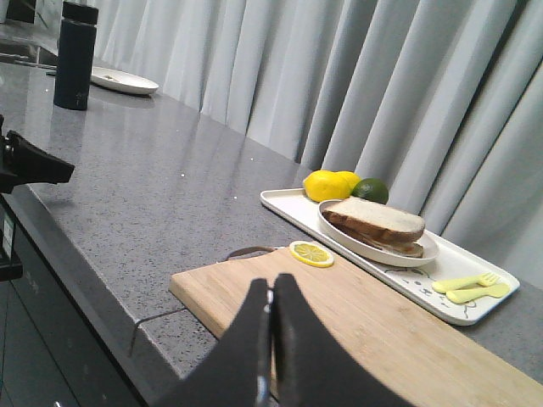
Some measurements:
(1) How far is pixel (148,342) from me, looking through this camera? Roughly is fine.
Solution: Around 34 cm.
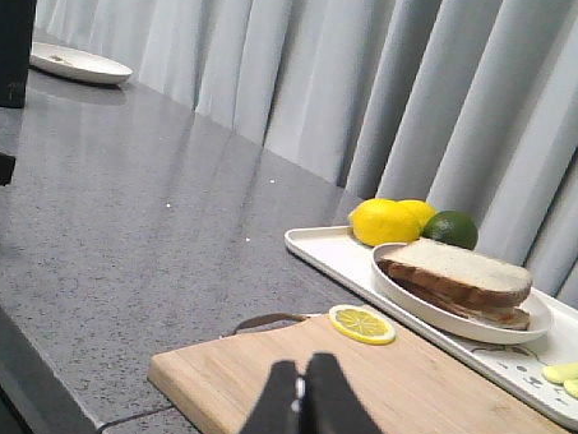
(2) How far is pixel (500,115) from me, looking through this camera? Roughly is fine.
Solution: Around 88 cm.
